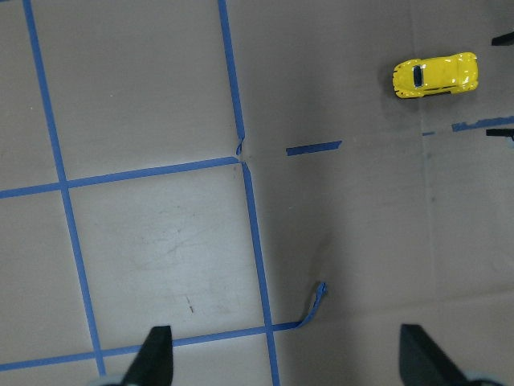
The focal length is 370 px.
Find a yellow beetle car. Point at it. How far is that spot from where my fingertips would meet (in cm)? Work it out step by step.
Where the fingertips would meet: pixel (287, 328), depth: about 16.0 cm
Yellow beetle car: pixel (418, 78), depth: about 45.4 cm
Ahead = object depth - fingertip depth = 45.4 - 16.0 = 29.4 cm
Right of the fingertips: about 18.2 cm
Down from the fingertips: about -19.8 cm
Total distance = sqrt(ahead^2 + right^2 + down^2) = sqrt(29.4^2 + 18.2^2 + (-19.8)^2) = 39.8 cm
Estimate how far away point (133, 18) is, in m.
0.469
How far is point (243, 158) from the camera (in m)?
0.495
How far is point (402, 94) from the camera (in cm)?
47.5
